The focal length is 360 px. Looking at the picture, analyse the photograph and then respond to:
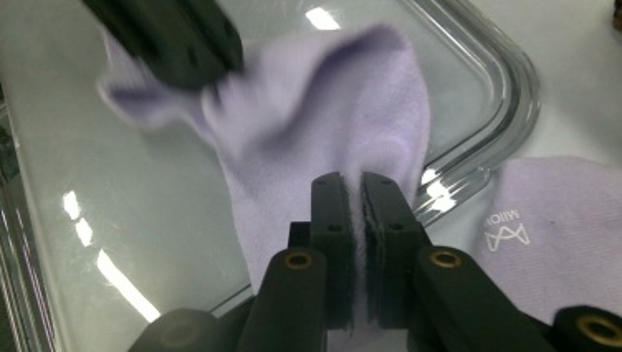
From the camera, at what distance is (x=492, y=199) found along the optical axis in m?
0.111

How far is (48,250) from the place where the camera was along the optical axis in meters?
0.144

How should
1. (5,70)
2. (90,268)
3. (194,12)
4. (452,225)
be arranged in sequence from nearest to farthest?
1. (194,12)
2. (452,225)
3. (90,268)
4. (5,70)

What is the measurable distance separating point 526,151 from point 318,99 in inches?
2.74

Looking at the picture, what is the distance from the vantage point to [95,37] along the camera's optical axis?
0.175 meters

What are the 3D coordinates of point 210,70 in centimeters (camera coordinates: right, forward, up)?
(-2.5, 9.2, 2.7)

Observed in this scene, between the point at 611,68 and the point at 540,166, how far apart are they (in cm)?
4.2

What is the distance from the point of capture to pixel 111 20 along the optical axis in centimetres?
10.3

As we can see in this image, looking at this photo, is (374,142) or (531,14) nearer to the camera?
(374,142)

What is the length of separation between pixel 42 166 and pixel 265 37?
112 mm

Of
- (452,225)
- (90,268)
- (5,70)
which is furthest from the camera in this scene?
(5,70)

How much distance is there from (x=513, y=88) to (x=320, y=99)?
0.224 feet

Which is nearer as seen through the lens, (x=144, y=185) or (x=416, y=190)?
(x=416, y=190)

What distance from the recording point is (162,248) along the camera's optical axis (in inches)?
5.21

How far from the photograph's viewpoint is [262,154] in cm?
10.3

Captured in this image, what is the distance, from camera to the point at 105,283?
5.26 inches

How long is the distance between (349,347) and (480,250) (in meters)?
0.049

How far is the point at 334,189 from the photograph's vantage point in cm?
8.7

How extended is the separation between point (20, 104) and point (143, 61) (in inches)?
4.47

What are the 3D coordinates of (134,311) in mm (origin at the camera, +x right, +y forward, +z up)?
(-62, 127, -48)

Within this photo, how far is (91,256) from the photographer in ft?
0.454

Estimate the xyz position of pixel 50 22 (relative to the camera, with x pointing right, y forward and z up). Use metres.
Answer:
(-0.132, 0.186, 0.078)

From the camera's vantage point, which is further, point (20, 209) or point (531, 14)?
point (20, 209)
